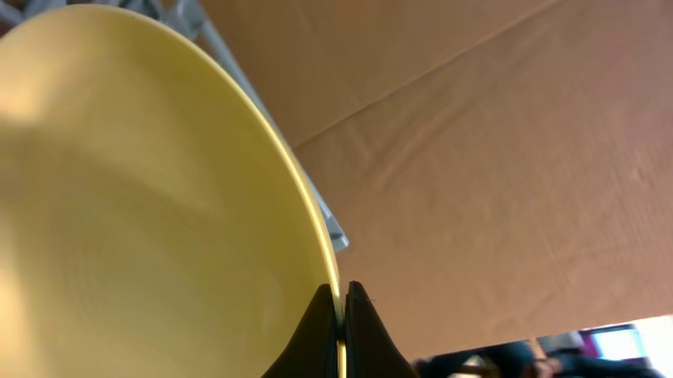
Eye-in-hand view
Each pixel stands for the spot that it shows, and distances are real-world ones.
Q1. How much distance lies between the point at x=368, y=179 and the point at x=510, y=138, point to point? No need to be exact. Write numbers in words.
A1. seven inches

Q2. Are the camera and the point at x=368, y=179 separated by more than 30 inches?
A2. no

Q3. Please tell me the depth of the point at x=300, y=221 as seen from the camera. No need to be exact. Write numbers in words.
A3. five inches

